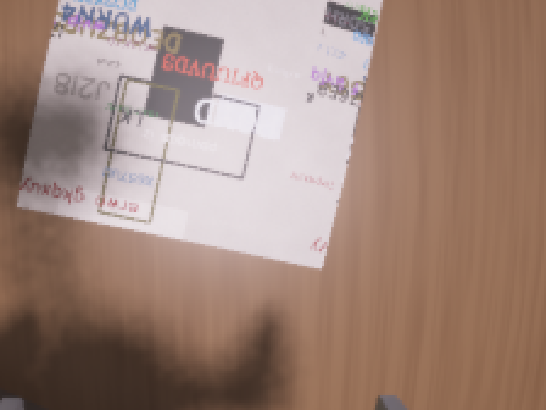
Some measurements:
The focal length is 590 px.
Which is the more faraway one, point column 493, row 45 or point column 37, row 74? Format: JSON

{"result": "point column 493, row 45"}

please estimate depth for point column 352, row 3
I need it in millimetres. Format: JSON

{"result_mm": 245}

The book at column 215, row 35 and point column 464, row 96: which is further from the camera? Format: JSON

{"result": "point column 464, row 96"}

